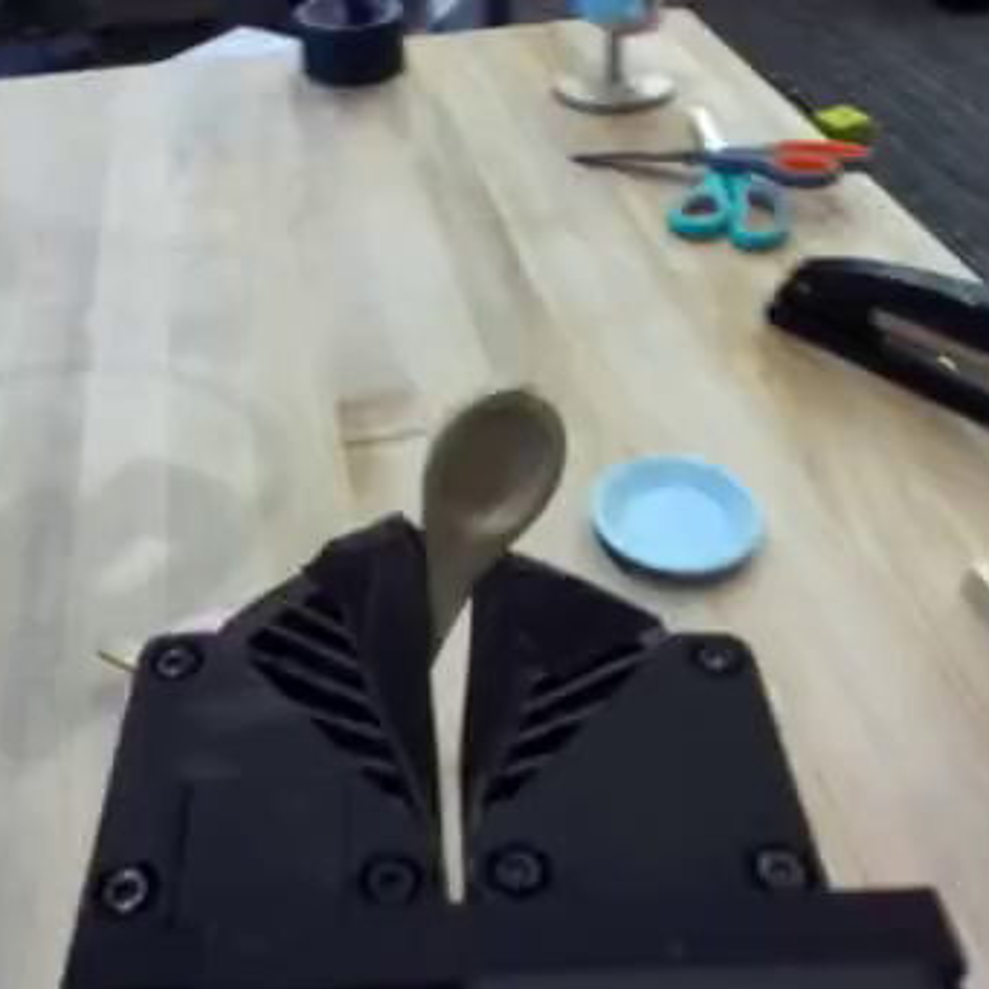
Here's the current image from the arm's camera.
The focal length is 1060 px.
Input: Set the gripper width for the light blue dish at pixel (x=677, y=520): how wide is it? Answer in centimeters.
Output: Approximately 7.9 centimeters
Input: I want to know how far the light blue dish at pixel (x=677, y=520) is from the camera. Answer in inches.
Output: Approximately 19.8 inches
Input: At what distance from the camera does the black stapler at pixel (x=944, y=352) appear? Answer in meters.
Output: Approximately 0.560 meters
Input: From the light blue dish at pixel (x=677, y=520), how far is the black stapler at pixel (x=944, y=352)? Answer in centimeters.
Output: Approximately 18.6 centimeters
